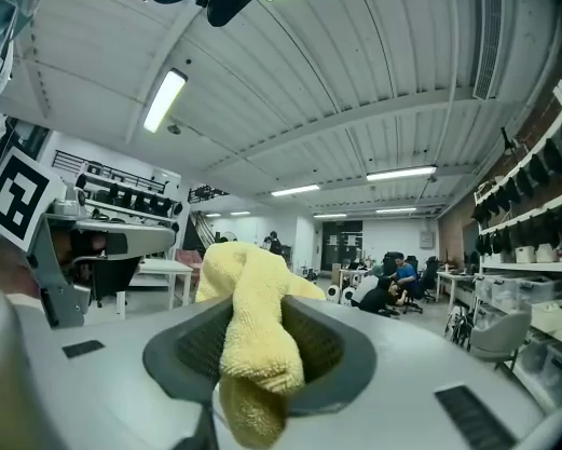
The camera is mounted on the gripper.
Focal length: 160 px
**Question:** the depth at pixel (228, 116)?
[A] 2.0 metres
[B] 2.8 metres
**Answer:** [A]

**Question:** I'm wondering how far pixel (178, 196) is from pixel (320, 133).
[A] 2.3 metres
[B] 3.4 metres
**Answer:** [B]

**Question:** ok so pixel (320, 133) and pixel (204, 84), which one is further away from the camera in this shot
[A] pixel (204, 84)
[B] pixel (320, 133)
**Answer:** [B]

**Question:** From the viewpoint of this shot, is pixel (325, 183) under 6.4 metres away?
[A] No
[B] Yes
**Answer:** [B]

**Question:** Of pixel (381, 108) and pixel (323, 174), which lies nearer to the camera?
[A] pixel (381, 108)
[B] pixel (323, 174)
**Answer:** [A]

